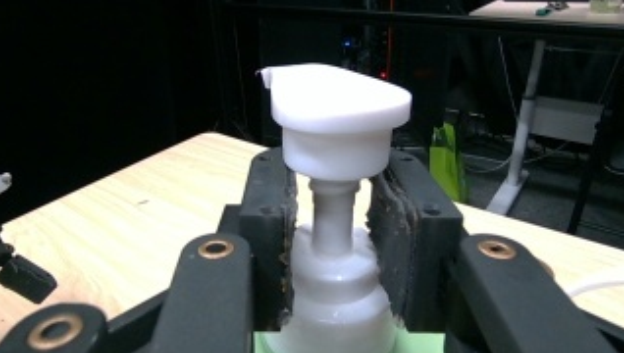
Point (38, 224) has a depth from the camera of 534 mm.
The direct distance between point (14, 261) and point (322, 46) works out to 1512 mm.
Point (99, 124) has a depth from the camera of 1412 mm.
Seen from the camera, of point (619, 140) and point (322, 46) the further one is point (322, 46).
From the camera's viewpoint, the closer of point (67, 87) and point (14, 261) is point (14, 261).
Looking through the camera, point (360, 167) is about 84 mm away.
